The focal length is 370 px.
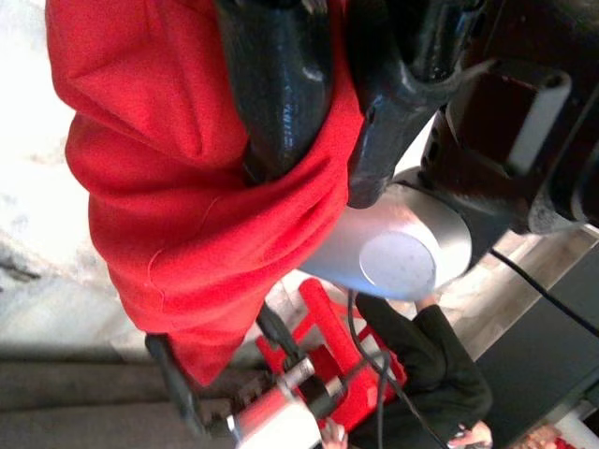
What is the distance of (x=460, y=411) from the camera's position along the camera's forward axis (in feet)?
3.08

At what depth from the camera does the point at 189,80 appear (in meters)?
0.07

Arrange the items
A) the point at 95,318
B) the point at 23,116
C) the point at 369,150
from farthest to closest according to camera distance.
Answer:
the point at 95,318
the point at 23,116
the point at 369,150

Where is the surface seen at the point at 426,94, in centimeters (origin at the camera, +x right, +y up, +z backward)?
(2.0, 2.0, -5.9)

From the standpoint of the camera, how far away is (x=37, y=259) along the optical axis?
0.83 metres

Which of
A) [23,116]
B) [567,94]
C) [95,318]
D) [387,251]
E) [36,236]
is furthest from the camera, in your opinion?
[95,318]

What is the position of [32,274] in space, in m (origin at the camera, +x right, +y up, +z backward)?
(-0.620, -0.120, -0.843)

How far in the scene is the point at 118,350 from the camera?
3.434 feet

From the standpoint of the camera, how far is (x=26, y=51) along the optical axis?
63.7cm

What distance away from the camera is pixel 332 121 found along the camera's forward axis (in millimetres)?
63

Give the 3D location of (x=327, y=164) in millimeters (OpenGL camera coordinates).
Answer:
(4, 10, -64)

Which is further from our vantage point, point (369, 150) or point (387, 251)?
point (387, 251)

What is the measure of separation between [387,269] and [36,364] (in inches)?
37.71

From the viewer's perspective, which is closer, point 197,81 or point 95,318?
point 197,81

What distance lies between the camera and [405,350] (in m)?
0.99

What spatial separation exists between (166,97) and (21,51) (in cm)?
76.5

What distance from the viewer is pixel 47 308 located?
89.5cm

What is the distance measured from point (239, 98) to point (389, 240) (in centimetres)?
23.2

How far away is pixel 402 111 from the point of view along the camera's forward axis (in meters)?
0.06

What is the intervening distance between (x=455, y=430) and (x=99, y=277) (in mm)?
973

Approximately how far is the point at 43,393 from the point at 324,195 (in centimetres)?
104.6

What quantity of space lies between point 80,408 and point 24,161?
557 millimetres

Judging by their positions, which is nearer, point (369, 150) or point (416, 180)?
point (369, 150)
